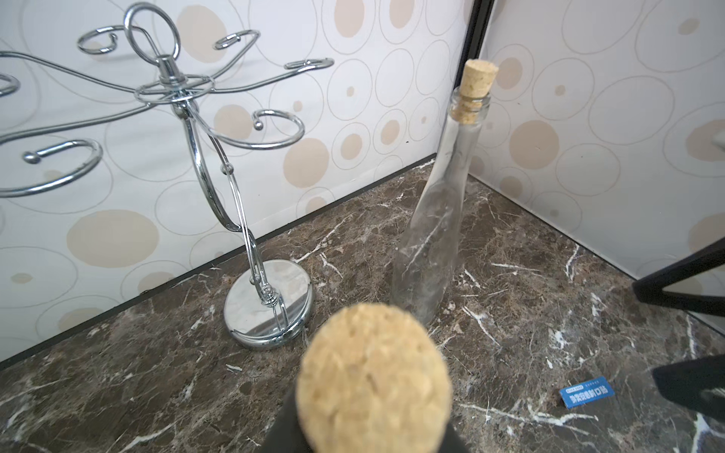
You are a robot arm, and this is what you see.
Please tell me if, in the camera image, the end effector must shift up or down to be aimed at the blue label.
down
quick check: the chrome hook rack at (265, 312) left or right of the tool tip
left
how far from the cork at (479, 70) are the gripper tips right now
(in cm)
about 18.3 centimetres
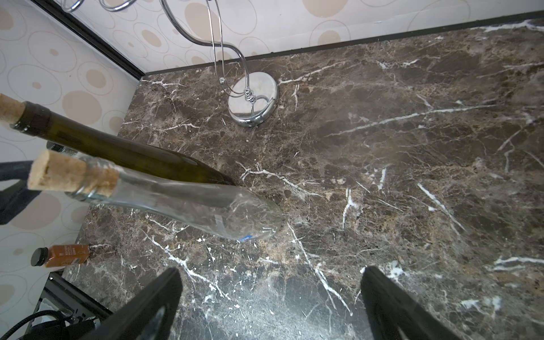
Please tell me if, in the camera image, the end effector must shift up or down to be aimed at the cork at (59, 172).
up
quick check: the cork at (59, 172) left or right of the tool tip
left
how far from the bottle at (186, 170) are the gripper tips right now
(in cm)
about 26.9 centimetres
